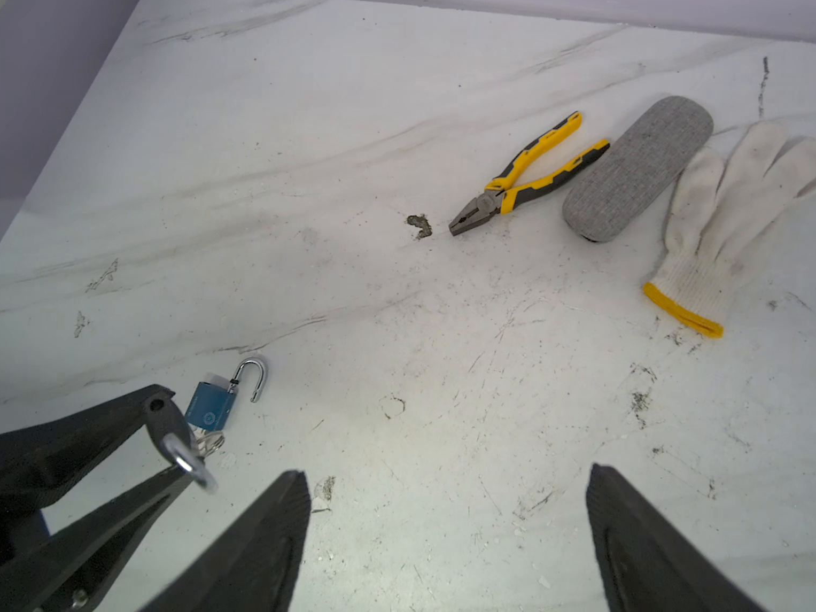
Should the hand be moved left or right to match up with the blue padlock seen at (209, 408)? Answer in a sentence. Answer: In the photo, the blue padlock seen at (209, 408) is found to the left of the gripper.
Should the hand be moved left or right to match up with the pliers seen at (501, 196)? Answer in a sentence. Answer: In the photo, the pliers seen at (501, 196) is found to the right of the gripper.
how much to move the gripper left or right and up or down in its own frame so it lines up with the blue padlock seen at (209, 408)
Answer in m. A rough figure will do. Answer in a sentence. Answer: In the gripper's frame, pointing the fingers straight at the blue padlock seen at (209, 408) calls for a shift of 0.22 m left and 0.17 m down.
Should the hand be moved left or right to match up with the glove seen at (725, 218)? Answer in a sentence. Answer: In the photo, the glove seen at (725, 218) is found to the right of the gripper.
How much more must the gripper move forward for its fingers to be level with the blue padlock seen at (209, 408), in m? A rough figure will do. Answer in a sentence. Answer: Counting only the direction the gripper points, the blue padlock seen at (209, 408) is ahead of the jaw tips by 0.19 m.
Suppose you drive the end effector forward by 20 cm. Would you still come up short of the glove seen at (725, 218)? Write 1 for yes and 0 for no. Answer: 1
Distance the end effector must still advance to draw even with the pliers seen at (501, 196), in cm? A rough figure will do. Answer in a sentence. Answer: The gripper's remaining advance to be level with the pliers seen at (501, 196) is 29 cm.
